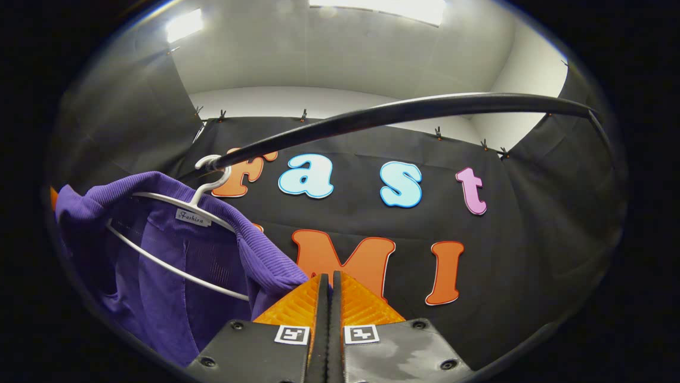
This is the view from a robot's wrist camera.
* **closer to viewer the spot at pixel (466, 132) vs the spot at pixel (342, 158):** the spot at pixel (342, 158)
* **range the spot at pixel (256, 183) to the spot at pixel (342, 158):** 16.5 inches
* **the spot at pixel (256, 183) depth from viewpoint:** 31.2 inches
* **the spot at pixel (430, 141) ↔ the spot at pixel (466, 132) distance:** 60.5 inches
